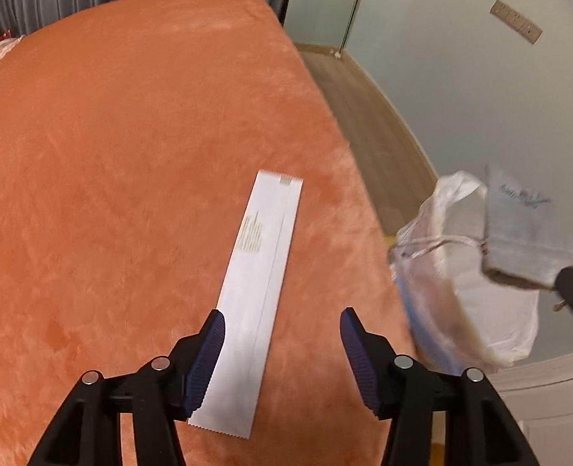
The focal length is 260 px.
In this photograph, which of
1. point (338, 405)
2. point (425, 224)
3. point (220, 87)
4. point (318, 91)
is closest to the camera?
point (338, 405)

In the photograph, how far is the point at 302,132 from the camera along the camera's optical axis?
29.0 centimetres

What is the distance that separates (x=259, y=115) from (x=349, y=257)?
19.9cm

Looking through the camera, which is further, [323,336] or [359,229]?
[359,229]

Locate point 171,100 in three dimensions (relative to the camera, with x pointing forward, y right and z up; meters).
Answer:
(0.279, -0.148, 0.176)

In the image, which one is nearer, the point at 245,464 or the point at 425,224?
the point at 245,464

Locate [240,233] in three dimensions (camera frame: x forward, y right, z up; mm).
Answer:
(211, -38, 0)

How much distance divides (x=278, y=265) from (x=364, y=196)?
0.13 meters

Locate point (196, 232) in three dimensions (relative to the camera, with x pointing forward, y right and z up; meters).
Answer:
(0.203, -0.075, 0.001)

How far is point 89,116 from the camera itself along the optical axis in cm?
24.7

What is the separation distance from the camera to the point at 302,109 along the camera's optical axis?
12.44 inches

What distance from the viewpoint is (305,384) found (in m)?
0.16

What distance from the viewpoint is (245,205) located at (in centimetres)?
22.5

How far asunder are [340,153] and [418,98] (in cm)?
112.4

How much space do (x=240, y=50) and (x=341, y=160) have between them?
308 millimetres

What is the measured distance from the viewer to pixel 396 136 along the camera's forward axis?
47.00 inches

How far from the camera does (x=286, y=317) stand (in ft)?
0.61

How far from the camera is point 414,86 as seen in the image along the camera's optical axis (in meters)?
1.04

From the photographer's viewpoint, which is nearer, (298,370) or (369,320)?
(298,370)

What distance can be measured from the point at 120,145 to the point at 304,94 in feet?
0.85

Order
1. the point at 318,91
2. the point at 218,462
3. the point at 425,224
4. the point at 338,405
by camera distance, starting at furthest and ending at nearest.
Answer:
the point at 318,91 → the point at 425,224 → the point at 338,405 → the point at 218,462

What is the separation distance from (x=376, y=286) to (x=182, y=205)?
7.43 inches

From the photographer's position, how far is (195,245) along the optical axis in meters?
0.20
